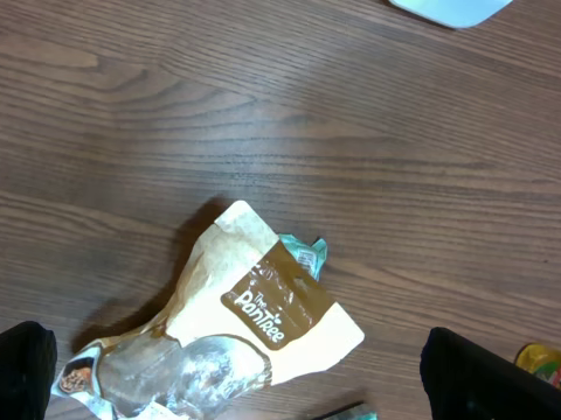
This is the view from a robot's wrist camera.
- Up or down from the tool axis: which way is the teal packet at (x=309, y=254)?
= down
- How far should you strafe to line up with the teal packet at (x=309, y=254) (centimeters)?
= 6.5 right
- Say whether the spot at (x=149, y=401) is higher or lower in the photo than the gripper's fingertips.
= lower
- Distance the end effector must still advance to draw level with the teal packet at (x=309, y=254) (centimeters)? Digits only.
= 20.9
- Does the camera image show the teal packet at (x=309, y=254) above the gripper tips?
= yes
